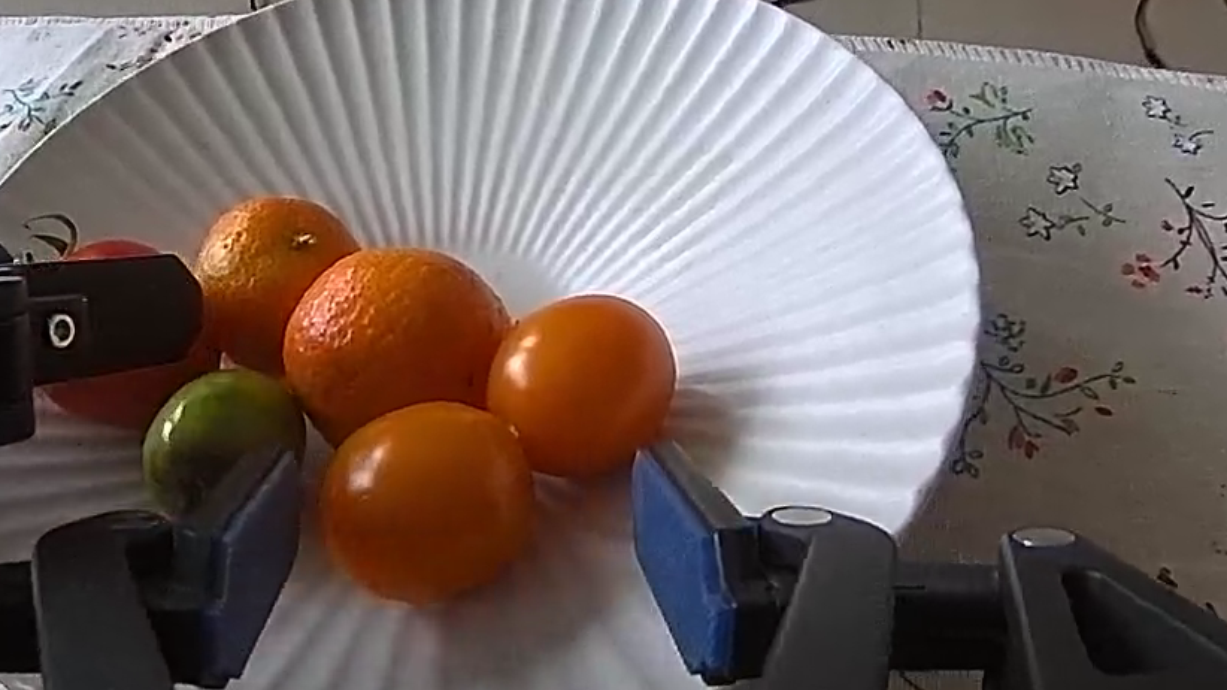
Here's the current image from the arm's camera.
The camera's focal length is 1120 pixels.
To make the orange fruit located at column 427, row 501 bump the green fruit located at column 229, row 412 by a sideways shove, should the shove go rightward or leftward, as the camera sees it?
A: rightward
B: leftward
B: leftward
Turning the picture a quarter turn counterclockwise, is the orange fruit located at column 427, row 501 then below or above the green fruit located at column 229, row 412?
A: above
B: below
A: above
